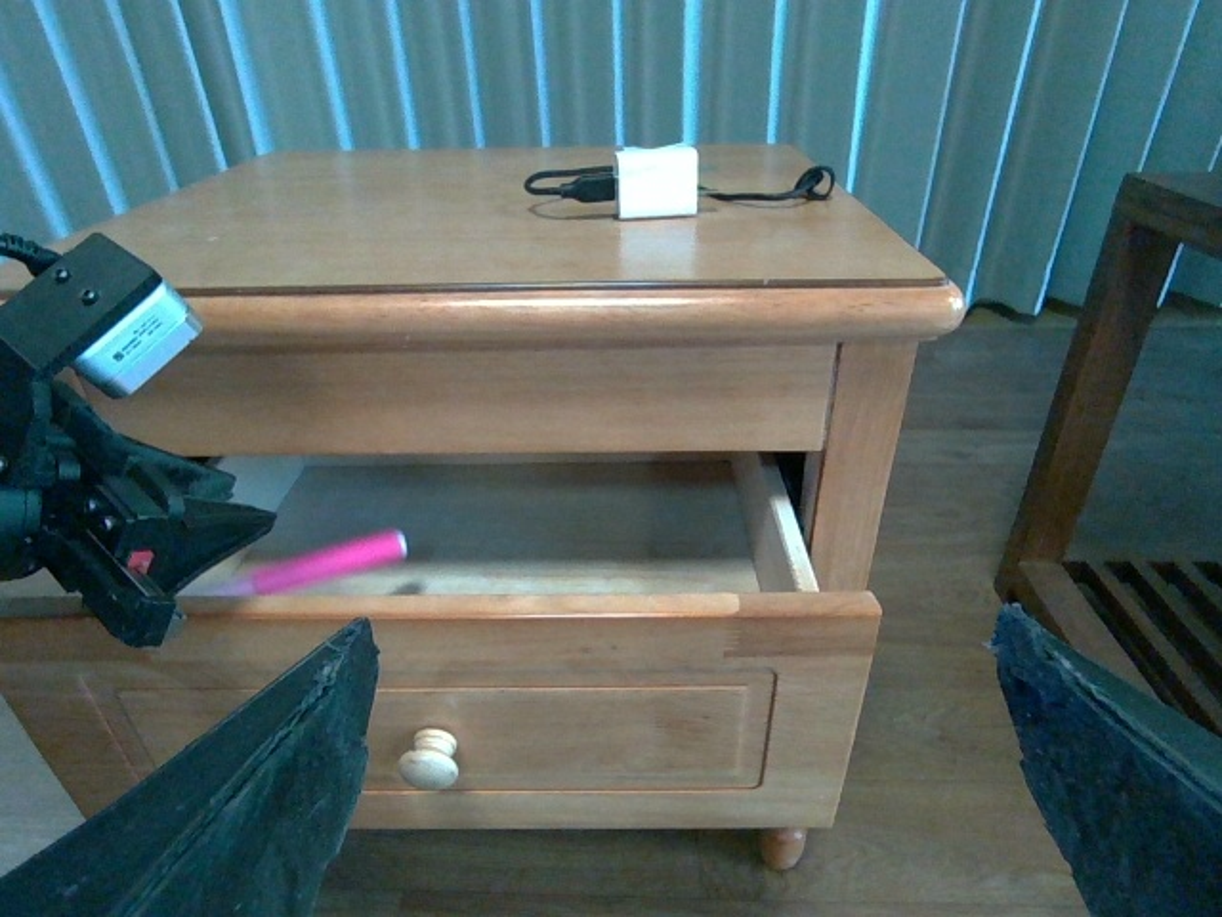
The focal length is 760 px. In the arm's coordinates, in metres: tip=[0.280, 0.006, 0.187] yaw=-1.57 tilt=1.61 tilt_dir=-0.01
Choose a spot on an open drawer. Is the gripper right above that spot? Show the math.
Open drawer: at (573, 604)
Where the gripper would land: (671, 837)
Gap right in the image ≈ -0.028 m
Gap up in the image ≈ 0.167 m
Image right, in the arm's axes = (cos(yaw), sin(yaw)) = (cos(-1.57), sin(-1.57)) = (0.001, -1.000)
Image up, in the arm's axes = (-sin(yaw), cos(yaw)) = (1.000, 0.001)
Move = gap right × image right + gap up × image up = -0.028 × (0.001, -1.000) + 0.167 × (1.000, 0.001) = (0.167, 0.028) m
Target = tip + move = (0.280, 0.006) + (0.167, 0.028) = (0.447, 0.034) m
Length of the move = √(0.167² + 0.028²) = 0.169 m
Lined up (within 0.02 m)? 0.169 ≥ 0.02, so no
